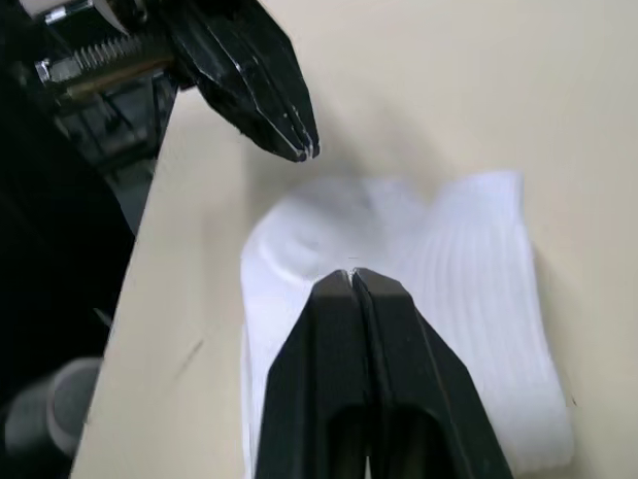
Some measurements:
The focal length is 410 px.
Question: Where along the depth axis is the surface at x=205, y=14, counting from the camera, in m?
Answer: 0.129 m.

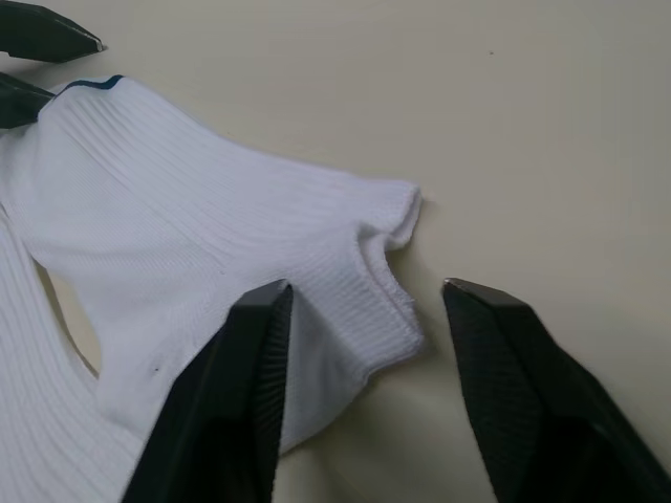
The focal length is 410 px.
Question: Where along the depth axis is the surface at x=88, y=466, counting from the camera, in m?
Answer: 0.109 m.

